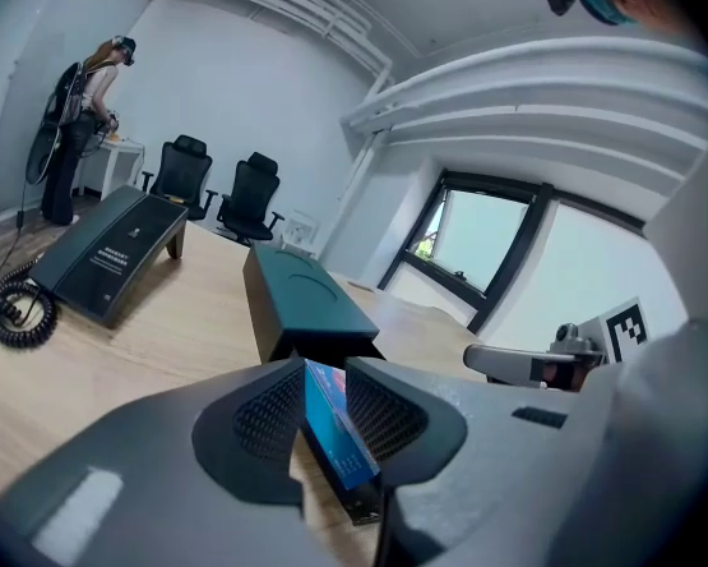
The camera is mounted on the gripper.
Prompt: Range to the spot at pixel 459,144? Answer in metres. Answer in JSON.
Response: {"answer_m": 1.20}

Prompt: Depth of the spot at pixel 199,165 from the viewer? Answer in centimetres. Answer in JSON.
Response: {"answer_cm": 133}

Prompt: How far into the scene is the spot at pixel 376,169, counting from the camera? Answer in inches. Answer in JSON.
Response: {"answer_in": 80}

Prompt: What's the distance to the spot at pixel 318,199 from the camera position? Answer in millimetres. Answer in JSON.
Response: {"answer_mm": 2287}

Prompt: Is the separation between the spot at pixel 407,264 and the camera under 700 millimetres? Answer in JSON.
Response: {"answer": false}

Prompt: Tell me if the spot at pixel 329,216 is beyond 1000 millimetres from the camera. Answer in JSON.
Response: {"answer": true}

